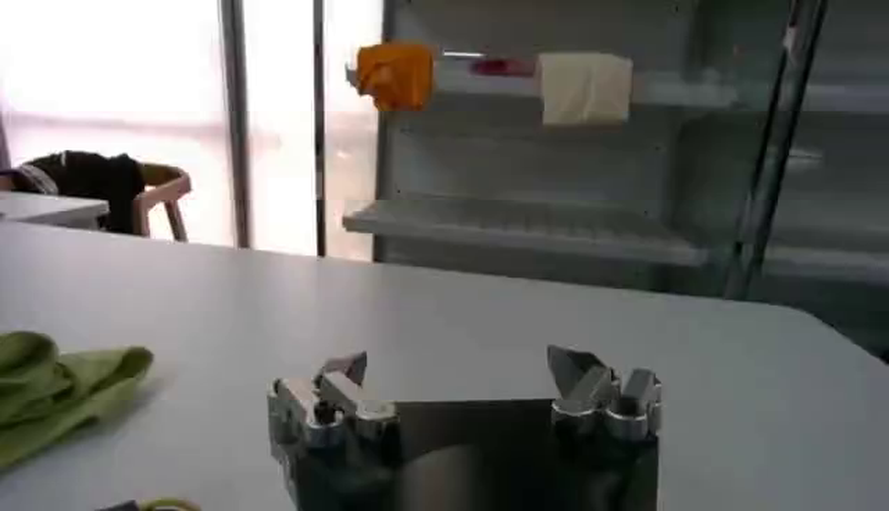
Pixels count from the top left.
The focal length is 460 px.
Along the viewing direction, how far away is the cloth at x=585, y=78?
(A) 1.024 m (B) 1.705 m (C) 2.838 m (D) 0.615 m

(A) 1.024 m

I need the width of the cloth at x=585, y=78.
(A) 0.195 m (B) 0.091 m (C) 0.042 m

(A) 0.195 m

